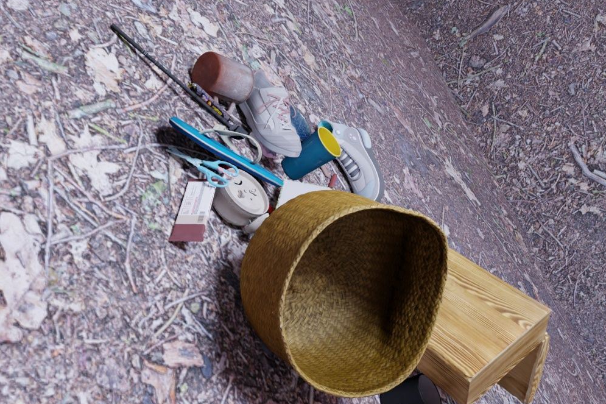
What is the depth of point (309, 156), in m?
1.220
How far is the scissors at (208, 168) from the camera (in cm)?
97.8
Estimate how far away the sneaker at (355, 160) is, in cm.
146.9
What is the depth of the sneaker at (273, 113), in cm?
120.8
